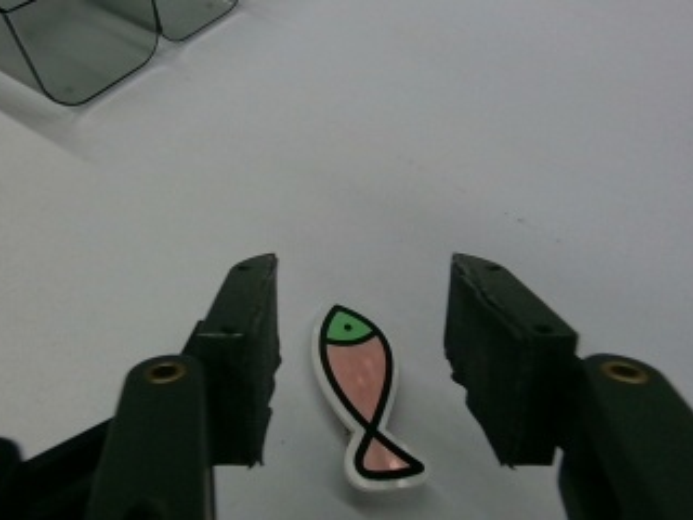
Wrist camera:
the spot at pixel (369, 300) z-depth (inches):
6.0
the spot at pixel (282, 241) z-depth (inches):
6.4
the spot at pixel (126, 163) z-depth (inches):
6.9
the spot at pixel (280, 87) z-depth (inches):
8.3
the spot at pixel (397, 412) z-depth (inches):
5.2
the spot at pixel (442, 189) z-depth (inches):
7.2
